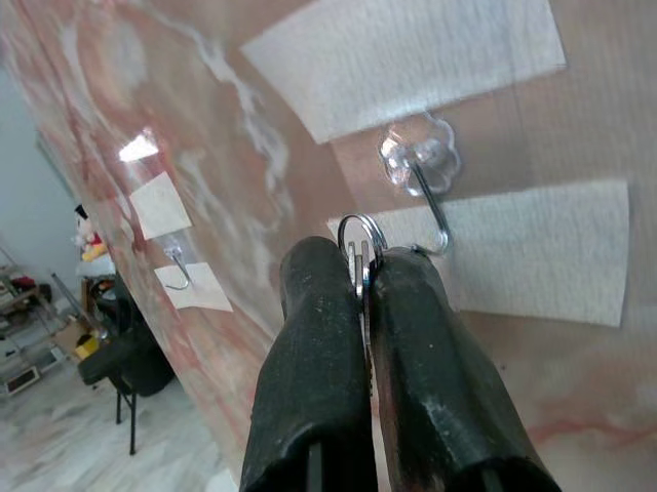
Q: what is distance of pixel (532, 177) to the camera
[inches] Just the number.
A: 3.6
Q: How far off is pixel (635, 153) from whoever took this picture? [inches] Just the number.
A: 3.0
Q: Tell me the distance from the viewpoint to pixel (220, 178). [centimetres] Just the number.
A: 19.1
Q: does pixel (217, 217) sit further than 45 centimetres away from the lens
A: no
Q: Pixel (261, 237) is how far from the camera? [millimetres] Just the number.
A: 189
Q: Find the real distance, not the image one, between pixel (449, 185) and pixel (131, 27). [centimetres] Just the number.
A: 16.9
